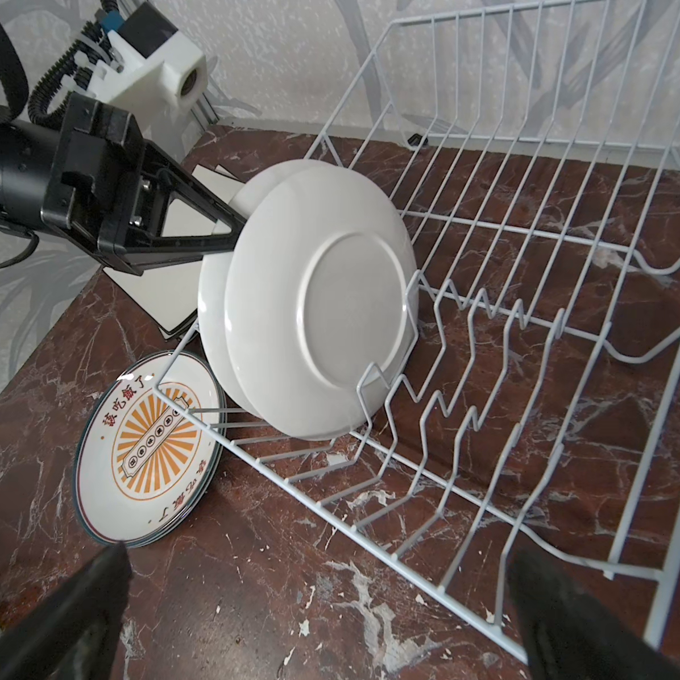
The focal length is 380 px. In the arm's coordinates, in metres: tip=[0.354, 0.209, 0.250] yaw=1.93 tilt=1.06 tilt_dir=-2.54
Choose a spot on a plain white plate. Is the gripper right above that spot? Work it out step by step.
Plain white plate: pixel (322, 268)
Spot straight below the gripper: (433, 580)
Gap right in the picture ≈ -0.031 m
Gap up in the picture ≈ 0.178 m
Picture right, in the arm's axes = (cos(yaw), sin(yaw)) = (cos(1.93), sin(1.93)) = (-0.352, 0.936)
Picture up, in the arm's axes = (-sin(yaw), cos(yaw)) = (-0.936, -0.352)
Move = gap right * picture right + gap up * picture up = -0.031 * (-0.352, 0.936) + 0.178 * (-0.936, -0.352) = (-0.156, -0.092) m
New position = tip + move = (0.354, 0.209) + (-0.156, -0.092) = (0.198, 0.117) m
Length of the move = sqrt((-0.156)^2 + (-0.092)^2) = 0.181 m
Lined up (within 0.02 m)? 0.181 >= 0.02, so no
